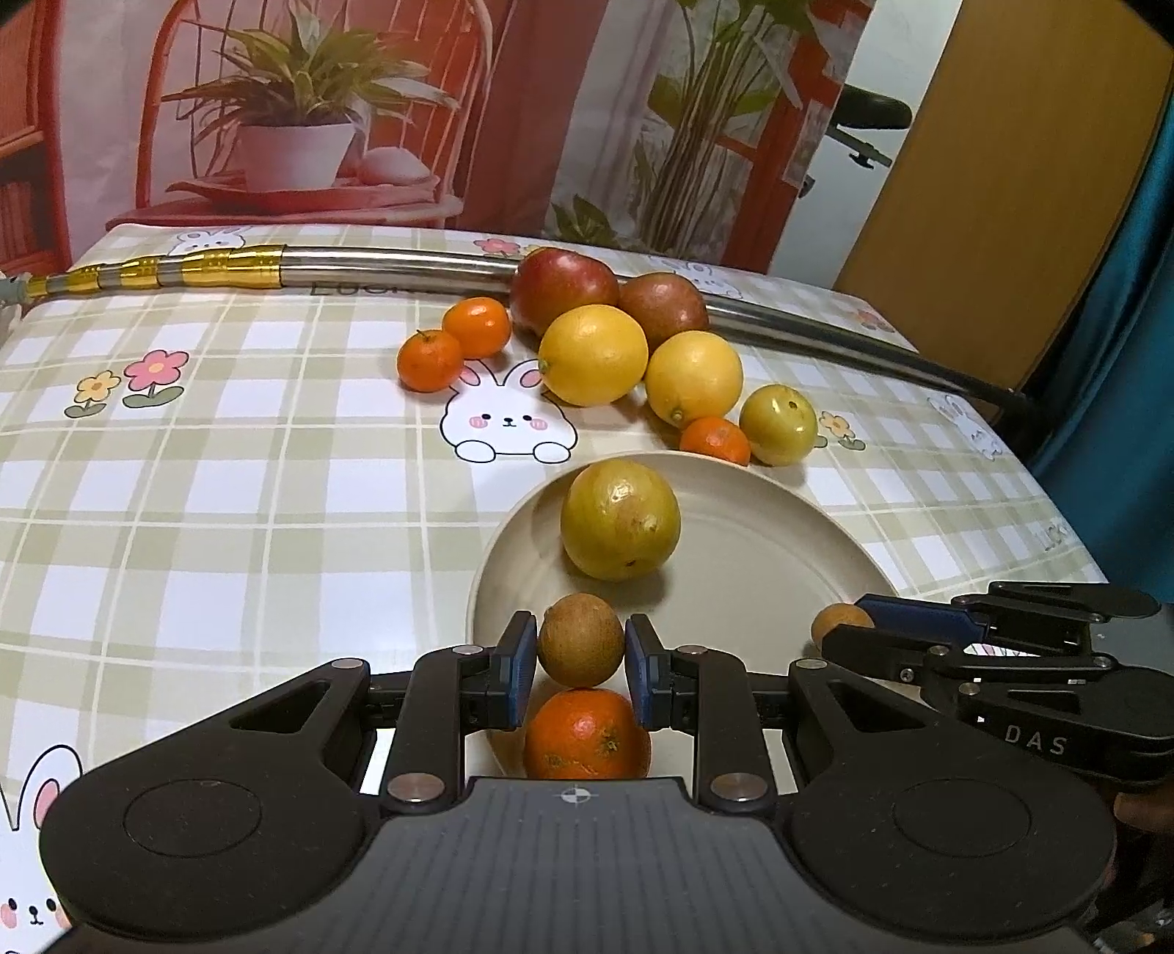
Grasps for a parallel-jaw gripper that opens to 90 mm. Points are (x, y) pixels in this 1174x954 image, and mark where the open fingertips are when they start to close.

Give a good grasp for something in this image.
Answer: [[371, 364], [487, 384]]

